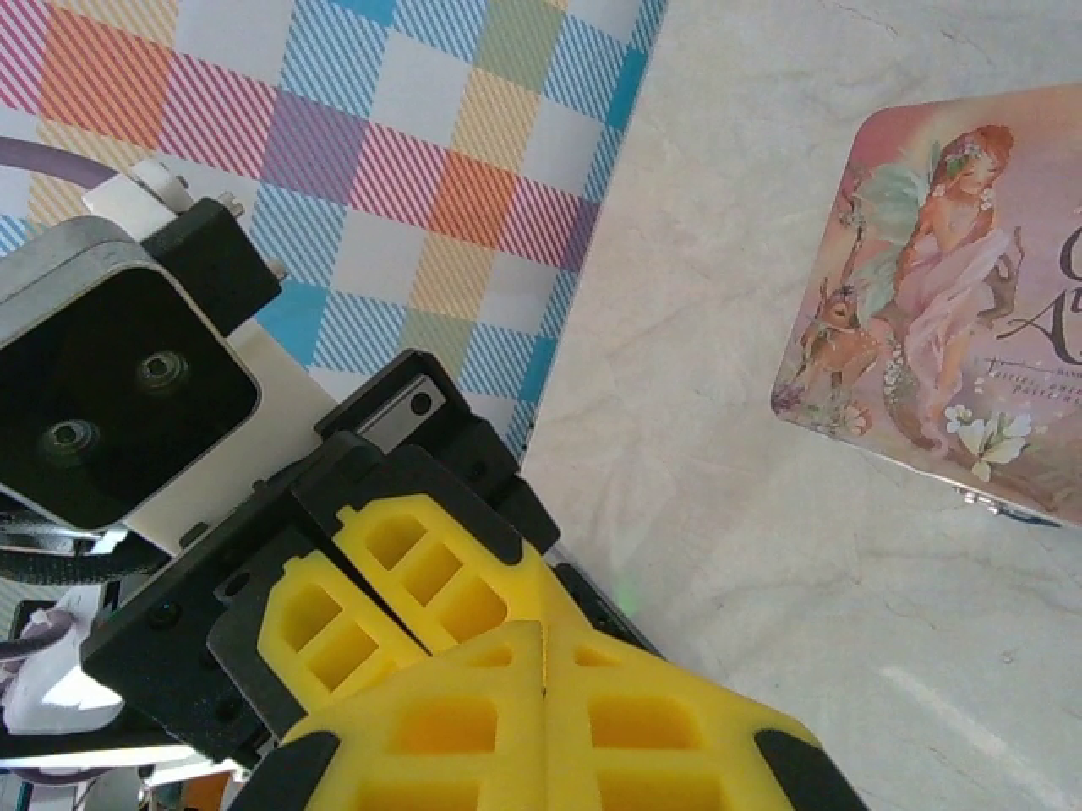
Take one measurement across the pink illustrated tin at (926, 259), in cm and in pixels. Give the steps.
Real size ≈ 18.7 cm
Edge pixels: (926, 105), (926, 472)
Apparent size = 472 - 105 = 367 px
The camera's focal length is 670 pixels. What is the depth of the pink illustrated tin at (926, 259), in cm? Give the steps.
Distance from the camera = focal length * real size / apparent size = 670 * 18.7 / 367 = 34.1 cm
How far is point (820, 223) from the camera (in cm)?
48.2
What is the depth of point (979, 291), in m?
0.303
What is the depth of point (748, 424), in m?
0.517
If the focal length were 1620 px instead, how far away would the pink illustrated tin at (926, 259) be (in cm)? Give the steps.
Distance from the camera = focal length * real size / apparent size = 1620 * 18.7 / 367 = 82.5 cm
